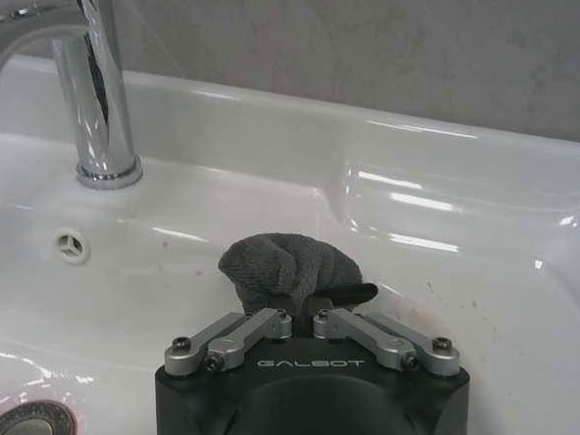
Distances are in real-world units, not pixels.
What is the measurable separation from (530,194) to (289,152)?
193mm

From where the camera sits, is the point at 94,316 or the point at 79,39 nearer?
the point at 79,39

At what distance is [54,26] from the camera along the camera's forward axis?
0.210 m

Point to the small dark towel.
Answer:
(285, 265)

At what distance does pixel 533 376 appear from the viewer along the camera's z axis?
20.8cm

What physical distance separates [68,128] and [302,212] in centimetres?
22.0

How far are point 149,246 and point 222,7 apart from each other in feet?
0.623

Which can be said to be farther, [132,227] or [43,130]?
[43,130]

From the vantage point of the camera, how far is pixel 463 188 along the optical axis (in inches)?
12.22

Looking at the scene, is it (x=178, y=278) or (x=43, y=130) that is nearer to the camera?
(x=178, y=278)

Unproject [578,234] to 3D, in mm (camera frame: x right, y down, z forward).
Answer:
(215, 13, 293)

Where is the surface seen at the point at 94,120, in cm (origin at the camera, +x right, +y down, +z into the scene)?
(-13.8, -6.8, 26.7)

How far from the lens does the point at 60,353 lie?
29.3 cm

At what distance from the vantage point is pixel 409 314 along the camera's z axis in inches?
9.41

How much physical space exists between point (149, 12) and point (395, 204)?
24.8 cm

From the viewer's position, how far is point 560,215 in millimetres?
302

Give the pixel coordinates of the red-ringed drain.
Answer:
(23, 433)

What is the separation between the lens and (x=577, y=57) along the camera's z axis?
0.286m

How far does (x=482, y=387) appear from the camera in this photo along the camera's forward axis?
20.2 centimetres
